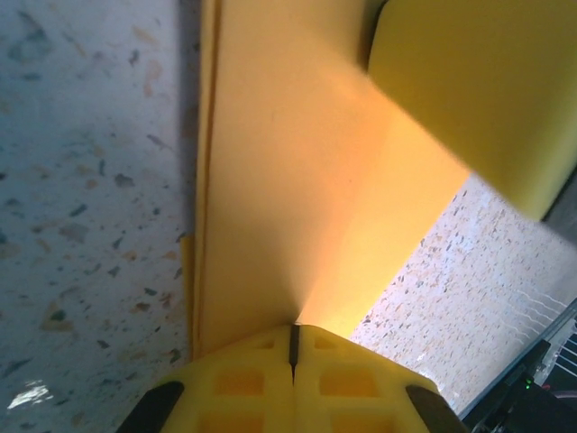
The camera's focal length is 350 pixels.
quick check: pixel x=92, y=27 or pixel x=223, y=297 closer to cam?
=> pixel x=92, y=27
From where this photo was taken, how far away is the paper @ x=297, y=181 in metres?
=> 0.073m
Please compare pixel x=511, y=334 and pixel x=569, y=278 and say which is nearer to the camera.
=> pixel x=511, y=334
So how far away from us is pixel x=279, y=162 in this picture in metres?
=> 0.068m
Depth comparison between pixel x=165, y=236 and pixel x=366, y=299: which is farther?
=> pixel x=366, y=299
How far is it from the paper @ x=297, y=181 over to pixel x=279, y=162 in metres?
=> 0.007m
